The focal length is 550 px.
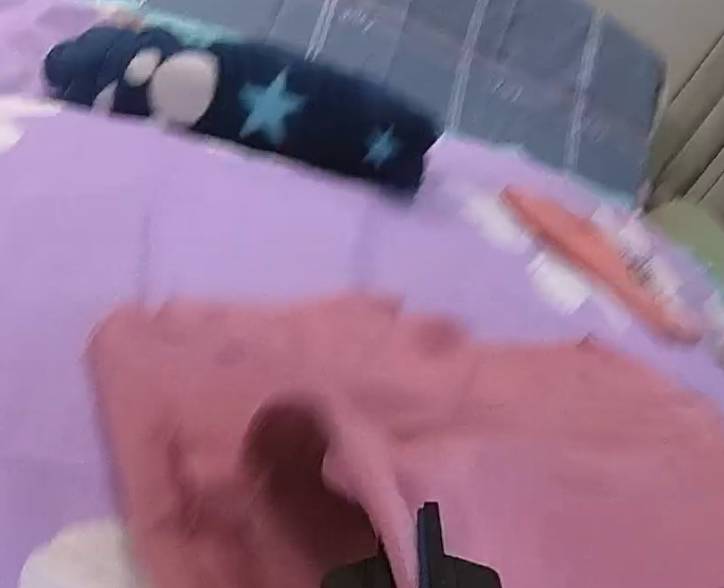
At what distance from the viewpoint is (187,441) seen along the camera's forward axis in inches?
6.83

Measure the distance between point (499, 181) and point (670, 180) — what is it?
45.77 inches

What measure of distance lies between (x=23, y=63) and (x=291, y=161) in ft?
1.03

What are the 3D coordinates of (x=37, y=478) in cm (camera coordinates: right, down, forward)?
(-11.0, 5.6, 15.4)

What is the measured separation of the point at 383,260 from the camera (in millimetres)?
359

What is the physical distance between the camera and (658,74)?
125.7 centimetres

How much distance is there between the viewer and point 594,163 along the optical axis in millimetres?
1195

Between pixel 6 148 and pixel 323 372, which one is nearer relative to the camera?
pixel 323 372

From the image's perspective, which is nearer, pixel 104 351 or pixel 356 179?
pixel 104 351

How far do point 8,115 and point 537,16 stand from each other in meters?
1.13

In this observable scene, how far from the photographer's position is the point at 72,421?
17.8 centimetres

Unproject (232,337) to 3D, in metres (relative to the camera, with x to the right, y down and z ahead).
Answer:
(-0.053, 0.017, 0.221)

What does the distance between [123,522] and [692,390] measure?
1.522 feet

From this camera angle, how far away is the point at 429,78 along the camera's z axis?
1014mm

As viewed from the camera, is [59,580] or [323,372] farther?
[323,372]

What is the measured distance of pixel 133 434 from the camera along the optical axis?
174 millimetres

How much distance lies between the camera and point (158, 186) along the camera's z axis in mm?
325

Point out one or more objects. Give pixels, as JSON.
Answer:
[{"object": "dusty pink garment", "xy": [509, 445]}]
